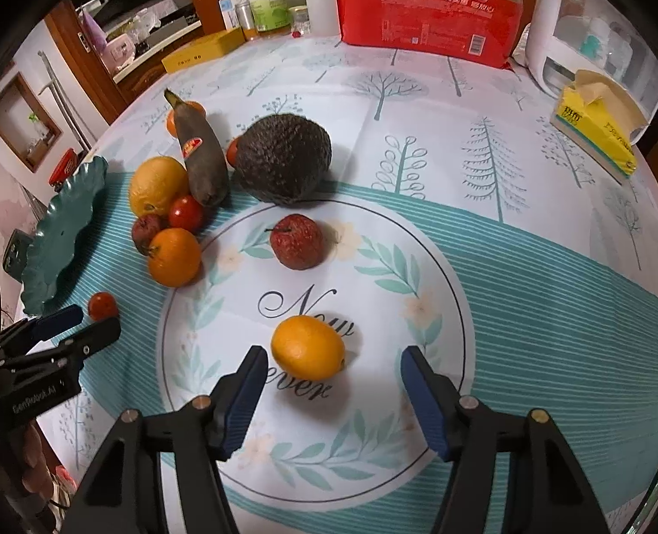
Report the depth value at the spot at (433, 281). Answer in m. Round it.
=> It's 0.15 m away.
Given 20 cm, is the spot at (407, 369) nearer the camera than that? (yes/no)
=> Yes.
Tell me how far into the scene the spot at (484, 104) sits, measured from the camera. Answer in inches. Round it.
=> Roughly 9 in from the viewpoint.
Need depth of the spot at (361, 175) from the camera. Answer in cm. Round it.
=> The depth is 19 cm.
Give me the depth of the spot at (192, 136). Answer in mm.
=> 187 mm from the camera.
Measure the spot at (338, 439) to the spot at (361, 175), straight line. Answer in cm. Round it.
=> My estimate is 17 cm.
